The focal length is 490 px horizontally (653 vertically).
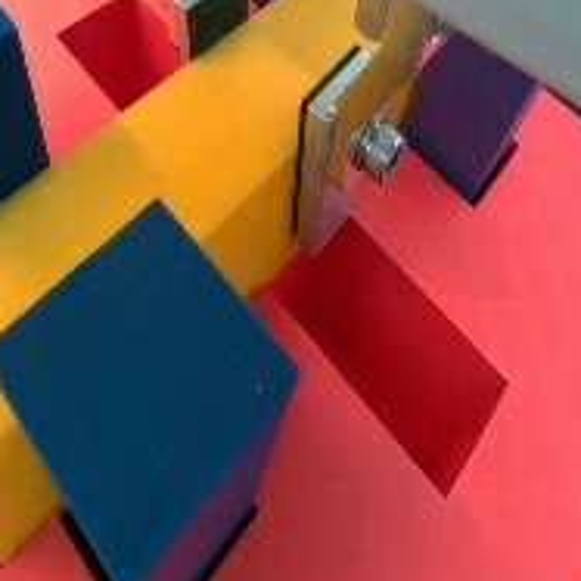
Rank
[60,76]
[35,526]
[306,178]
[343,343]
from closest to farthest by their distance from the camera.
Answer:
[35,526]
[306,178]
[60,76]
[343,343]

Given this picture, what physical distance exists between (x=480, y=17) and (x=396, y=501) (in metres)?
0.085

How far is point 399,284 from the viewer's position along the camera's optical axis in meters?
0.153

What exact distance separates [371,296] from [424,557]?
0.066 meters

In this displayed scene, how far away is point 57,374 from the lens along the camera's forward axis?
0.175 feet

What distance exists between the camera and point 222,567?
10.6cm

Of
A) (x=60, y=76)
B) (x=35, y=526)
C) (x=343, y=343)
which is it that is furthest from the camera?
(x=343, y=343)

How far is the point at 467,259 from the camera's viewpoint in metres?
0.155

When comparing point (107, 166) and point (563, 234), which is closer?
point (107, 166)

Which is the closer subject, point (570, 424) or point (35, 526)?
point (35, 526)

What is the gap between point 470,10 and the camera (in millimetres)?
63

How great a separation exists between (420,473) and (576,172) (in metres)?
0.110

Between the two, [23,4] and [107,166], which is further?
[23,4]

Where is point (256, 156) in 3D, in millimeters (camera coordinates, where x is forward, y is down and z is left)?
(113, -23, 8)

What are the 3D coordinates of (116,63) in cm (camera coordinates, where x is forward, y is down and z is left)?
(19.2, -7.1, 7.2)

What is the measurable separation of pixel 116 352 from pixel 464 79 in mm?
128

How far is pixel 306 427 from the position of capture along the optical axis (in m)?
0.123

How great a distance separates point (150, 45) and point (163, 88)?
0.082 meters

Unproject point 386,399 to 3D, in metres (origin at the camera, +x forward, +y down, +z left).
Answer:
(0.185, 0.030, -0.035)

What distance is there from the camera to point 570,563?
0.401 feet

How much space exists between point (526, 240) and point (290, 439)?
95 mm

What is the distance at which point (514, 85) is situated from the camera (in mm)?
140

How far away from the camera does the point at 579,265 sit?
162 millimetres
